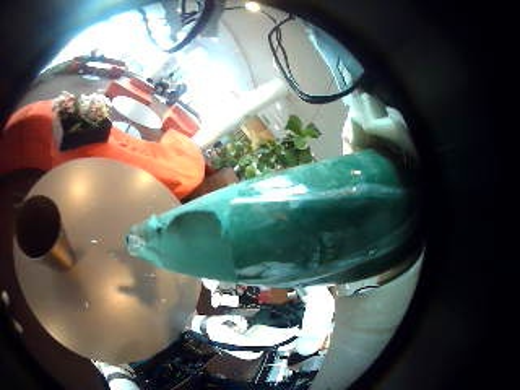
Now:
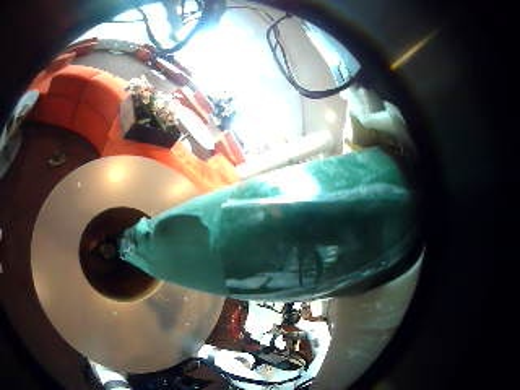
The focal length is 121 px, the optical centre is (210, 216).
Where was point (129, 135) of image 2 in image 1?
[64, 146]
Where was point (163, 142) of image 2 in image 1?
[98, 137]
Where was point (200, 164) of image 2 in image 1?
[150, 146]
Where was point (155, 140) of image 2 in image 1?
[89, 139]
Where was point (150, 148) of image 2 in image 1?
[87, 148]
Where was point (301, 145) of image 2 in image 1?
[254, 99]
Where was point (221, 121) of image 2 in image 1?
[168, 97]
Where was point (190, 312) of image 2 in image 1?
[164, 287]
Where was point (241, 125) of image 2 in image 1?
[189, 96]
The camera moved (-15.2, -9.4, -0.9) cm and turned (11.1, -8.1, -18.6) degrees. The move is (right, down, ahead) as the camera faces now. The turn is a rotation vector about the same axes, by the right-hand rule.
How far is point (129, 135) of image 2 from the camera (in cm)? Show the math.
Match in image 1: (64, 146)
Lens distortion: too large to triangulate
Depth ≈ 49.8 cm
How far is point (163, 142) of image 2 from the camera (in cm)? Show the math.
Match in image 1: (98, 137)
Lens distortion: too large to triangulate
Depth ≈ 71.2 cm
